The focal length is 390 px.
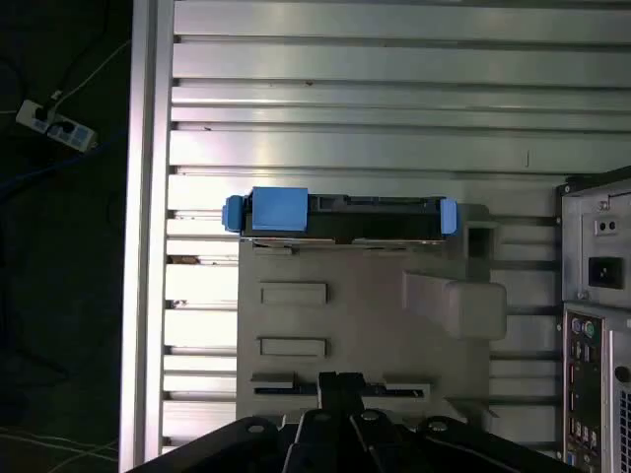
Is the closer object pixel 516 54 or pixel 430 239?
pixel 430 239

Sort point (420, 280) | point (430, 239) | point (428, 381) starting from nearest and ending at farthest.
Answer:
point (430, 239) → point (420, 280) → point (428, 381)

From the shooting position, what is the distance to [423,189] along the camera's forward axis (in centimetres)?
34.7

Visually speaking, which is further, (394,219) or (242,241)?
(242,241)

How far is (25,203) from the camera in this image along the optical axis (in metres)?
1.165

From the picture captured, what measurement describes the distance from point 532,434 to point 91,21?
4.905 ft

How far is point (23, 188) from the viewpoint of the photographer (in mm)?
1129

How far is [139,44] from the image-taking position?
348 mm

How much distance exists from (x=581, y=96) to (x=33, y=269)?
4.488ft

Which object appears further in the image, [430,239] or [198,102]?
[198,102]

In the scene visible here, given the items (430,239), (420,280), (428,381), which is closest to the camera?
(430,239)

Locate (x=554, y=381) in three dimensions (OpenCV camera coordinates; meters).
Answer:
(0.213, 0.125, 0.342)

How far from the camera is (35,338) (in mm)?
1154

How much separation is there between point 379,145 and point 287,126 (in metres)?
0.084

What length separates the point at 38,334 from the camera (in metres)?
1.155

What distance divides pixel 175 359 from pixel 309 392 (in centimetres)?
12.2

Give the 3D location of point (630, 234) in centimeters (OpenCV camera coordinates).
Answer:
(23.5, -0.5, 28.6)

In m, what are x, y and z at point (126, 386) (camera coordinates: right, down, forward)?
(-0.163, 0.128, 0.340)

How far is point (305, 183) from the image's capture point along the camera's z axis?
1.140ft

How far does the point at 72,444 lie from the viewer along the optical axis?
1.154 metres

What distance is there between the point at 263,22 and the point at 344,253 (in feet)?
0.728

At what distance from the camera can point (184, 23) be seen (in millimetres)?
351

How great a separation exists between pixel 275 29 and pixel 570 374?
39.6cm
